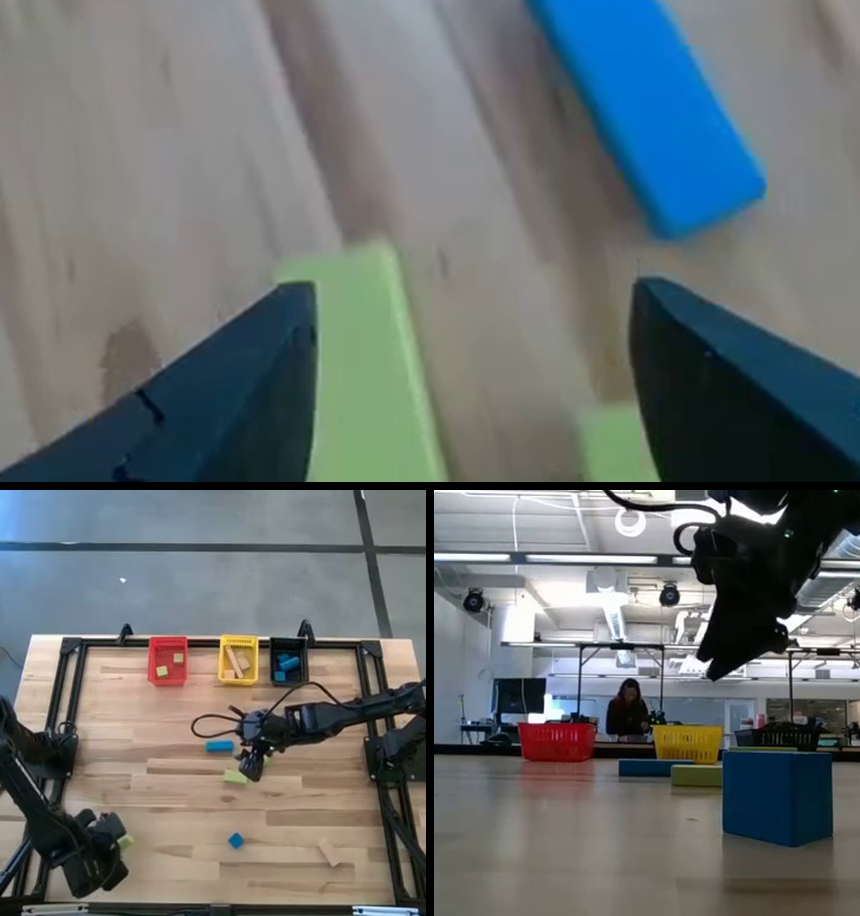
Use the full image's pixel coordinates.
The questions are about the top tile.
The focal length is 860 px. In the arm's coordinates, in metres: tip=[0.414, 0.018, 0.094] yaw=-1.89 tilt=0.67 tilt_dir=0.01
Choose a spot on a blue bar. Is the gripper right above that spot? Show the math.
Blue bar: at (644, 77)
Spot straight below the gripper: (546, 356)
Error right in the image ≈ 0.025 m
Error up in the image ≈ 0.060 m
Image right, in the arm's axes = (cos(yaw), sin(yaw)) = (cos(-1.89), sin(-1.89)) = (-0.314, -0.949)
Image up, in the arm's axes = (-sin(yaw), cos(yaw)) = (0.949, -0.314)
Move = error right * image right + error up * image up = 0.025 * (-0.314, -0.949) + 0.060 * (0.949, -0.314) = (0.049, -0.043) m
Goal = tip + move = (0.414, 0.018) + (0.049, -0.043) = (0.463, -0.025) m
Length of the move = sqrt(0.049^2 + (-0.043)^2) = 0.065 m
Lined up (within 0.02 m)? 0.065 >= 0.02, so no
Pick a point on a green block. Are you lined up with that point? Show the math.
Green block: at (364, 385)
Spot straight below the gripper: (546, 356)
Error right in the image ≈ -0.040 m
Error up in the image ≈ -0.007 m
Image right, in the arm's axes = (cos(yaw), sin(yaw)) = (cos(-1.89), sin(-1.89)) = (-0.314, -0.949)
Image up, in the arm's axes = (-sin(yaw), cos(yaw)) = (0.949, -0.314)
Move = error right * image right + error up * image up = -0.040 * (-0.314, -0.949) + (-0.007) * (0.949, -0.314) = (0.006, 0.040) m
Goal = tip + move = (0.414, 0.018) + (0.006, 0.040) = (0.420, 0.058) m
Length of the move = sqrt(0.006^2 + 0.040^2) = 0.040 m
Lined up (within 0.02 m)? 0.040 >= 0.02, so no
